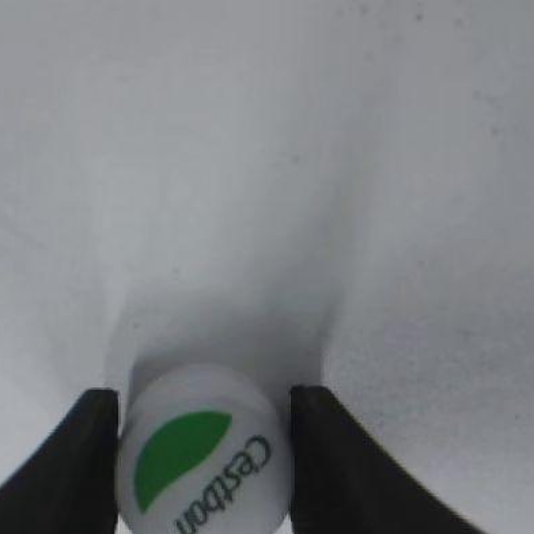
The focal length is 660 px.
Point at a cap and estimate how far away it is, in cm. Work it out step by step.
Pixel: (201, 464)
Endpoints: (117, 465), (292, 465)
Span in the image = 292 - 117 = 175 px
Real span ~ 2.8 cm
Distance = focal length * real span / span in the image = 660 * 2.8 / 175 = 10.6 cm
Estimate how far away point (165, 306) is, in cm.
11.3
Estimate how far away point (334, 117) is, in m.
0.100
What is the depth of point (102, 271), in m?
0.112
